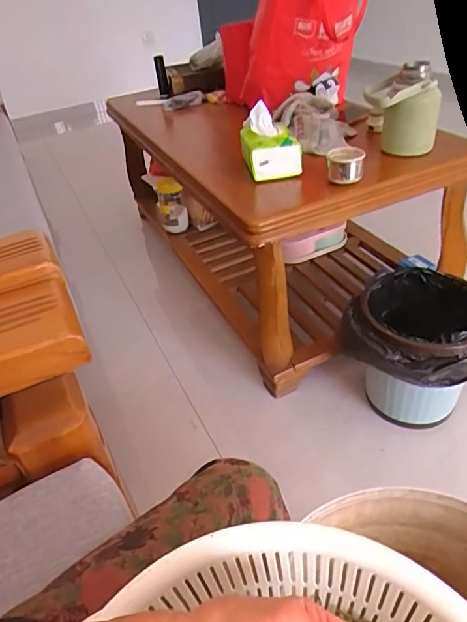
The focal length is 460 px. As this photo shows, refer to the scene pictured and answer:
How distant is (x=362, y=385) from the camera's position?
100.3 centimetres

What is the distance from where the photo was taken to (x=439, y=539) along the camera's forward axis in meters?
0.498

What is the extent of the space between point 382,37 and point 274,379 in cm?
129.9

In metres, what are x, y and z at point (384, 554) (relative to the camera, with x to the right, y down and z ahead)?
(0.090, 0.145, 0.272)

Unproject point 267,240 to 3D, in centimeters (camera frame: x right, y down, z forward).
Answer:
(5.9, -12.1, 78.5)

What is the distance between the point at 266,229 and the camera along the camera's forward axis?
775 mm

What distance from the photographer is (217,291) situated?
1298mm

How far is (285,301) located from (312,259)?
458 millimetres

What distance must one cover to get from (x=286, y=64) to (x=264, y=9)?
5.09 inches

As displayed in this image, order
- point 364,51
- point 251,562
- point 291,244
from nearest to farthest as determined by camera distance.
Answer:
point 251,562 → point 291,244 → point 364,51

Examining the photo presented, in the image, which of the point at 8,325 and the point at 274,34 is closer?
the point at 8,325

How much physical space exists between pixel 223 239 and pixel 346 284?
39.6 cm

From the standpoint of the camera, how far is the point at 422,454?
894 millimetres

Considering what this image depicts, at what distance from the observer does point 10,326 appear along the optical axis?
1.392 ft

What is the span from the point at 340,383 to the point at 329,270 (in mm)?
431

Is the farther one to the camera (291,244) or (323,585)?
(291,244)

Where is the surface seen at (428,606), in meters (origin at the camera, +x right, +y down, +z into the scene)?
(0.111, 0.168, 0.260)

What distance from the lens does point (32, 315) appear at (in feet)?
1.417

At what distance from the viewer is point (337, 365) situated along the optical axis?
1038 millimetres

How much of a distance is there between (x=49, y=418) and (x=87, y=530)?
11.5 cm

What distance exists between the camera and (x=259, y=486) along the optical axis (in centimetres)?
42.4

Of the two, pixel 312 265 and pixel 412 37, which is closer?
pixel 312 265

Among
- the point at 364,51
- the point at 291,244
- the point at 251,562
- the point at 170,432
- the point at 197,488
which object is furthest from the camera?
the point at 364,51
